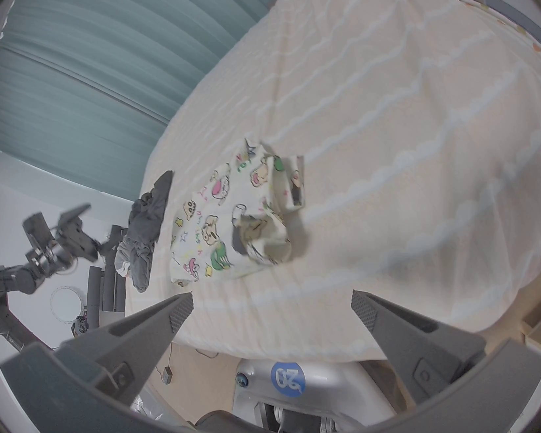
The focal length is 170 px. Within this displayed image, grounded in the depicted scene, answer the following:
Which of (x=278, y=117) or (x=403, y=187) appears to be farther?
(x=278, y=117)

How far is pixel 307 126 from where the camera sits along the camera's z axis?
0.23m

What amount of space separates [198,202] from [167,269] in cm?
28.5

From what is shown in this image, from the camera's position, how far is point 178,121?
3.067 ft

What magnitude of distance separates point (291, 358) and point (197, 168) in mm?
486

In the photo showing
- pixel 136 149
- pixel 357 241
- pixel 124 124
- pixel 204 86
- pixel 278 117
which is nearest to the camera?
pixel 357 241

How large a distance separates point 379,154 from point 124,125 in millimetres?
2140

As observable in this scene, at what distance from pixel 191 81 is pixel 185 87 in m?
0.08

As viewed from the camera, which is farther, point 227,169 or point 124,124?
point 124,124

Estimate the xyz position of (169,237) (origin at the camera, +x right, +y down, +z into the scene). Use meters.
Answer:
(-0.308, 0.067, 0.473)

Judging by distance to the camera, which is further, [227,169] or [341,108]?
[227,169]

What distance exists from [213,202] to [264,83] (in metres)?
0.30

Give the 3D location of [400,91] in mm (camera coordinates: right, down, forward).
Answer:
(159, -149, 145)

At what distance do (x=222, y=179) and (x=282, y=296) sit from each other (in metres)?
0.19

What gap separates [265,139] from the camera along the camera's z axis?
0.28 m

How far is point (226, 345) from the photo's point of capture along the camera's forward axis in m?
0.24

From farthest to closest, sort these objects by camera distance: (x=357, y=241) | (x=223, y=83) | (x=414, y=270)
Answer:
(x=223, y=83) > (x=357, y=241) > (x=414, y=270)

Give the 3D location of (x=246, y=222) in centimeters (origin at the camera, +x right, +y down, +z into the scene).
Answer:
(-2.9, 0.7, 21.2)

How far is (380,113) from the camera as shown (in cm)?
16.1

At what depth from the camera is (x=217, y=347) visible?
0.844 ft

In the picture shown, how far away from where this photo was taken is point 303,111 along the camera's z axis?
246 millimetres

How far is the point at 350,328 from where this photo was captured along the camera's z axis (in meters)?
0.14

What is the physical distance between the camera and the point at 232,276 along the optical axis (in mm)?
243
